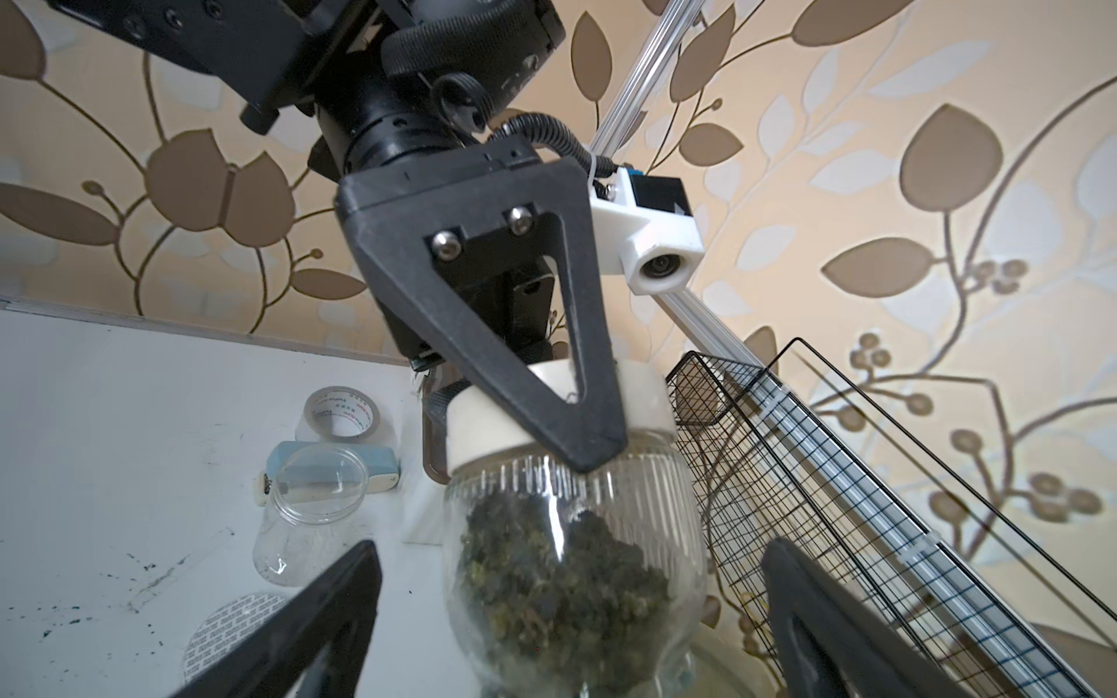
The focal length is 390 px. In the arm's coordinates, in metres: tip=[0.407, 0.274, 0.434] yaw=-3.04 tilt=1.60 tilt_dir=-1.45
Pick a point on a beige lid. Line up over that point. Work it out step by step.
Beige lid: pixel (483, 432)
Where the gripper would land: (570, 565)
Error right in the image ≈ -0.032 m
Error up in the image ≈ 0.022 m
Image right, in the arm's axes = (cos(yaw), sin(yaw)) = (cos(-3.04), sin(-3.04)) = (-0.995, -0.101)
Image up, in the arm's axes = (-sin(yaw), cos(yaw)) = (0.101, -0.995)
Move = error right × image right + error up × image up = -0.032 × (-0.995, -0.101) + 0.022 × (0.101, -0.995) = (0.034, -0.019) m
Target = tip + move = (0.407, 0.274) + (0.034, -0.019) = (0.441, 0.255) m
Length of the move = √(0.034² + (-0.019)²) = 0.039 m
Lined up to begin with (within 0.02 m)? 0.039 ≥ 0.02, so no
